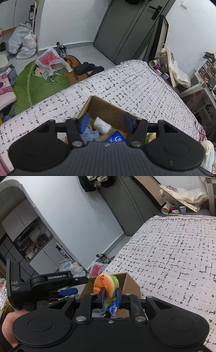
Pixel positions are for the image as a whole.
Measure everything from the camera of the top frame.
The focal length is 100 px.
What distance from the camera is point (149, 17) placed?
0.880m

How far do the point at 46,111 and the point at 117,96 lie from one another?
255 mm

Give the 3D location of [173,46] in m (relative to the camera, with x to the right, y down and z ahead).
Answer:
(0.745, -0.485, 0.864)

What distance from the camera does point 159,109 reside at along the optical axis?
0.429 m

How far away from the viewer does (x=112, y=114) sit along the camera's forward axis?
0.248 meters

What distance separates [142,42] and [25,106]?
1.383 m

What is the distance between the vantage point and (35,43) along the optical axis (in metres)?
0.842

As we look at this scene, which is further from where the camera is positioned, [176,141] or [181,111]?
[181,111]

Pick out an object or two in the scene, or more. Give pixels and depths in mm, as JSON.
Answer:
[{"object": "blue packet", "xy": [116, 138], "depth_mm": 243}, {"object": "white plastic bag", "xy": [50, 59], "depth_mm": 855}, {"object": "brown cardboard box", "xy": [108, 109], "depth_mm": 240}, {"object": "green leaf-shaped rug", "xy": [33, 86], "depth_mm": 724}, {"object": "bed", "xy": [135, 84], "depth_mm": 469}]

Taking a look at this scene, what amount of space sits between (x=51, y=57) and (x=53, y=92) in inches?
15.18

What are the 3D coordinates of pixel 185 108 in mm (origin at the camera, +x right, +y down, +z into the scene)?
(541, 122, 527)

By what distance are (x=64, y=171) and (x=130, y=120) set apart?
0.284 ft

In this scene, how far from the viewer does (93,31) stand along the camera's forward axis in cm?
137.0

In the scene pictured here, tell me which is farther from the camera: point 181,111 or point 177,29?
point 177,29

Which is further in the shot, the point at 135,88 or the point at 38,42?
the point at 38,42

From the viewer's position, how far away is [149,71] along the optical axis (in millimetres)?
631

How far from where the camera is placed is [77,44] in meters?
1.332

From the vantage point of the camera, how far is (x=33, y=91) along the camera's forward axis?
0.700 metres
